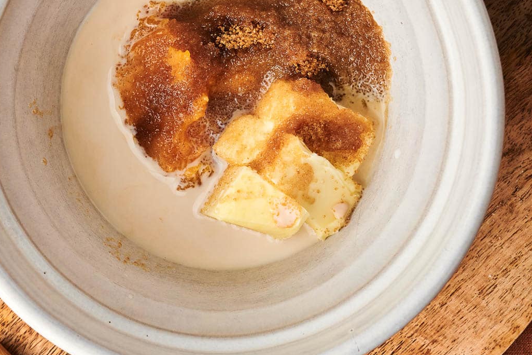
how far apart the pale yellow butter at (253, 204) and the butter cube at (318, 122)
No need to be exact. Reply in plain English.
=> roughly 37 mm
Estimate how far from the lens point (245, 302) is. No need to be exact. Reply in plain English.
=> Its depth is about 328 mm.
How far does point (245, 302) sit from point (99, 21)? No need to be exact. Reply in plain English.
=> 114 mm
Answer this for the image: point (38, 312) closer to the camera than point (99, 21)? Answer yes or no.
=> yes
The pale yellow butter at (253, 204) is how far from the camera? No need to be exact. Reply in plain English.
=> 336 mm from the camera.
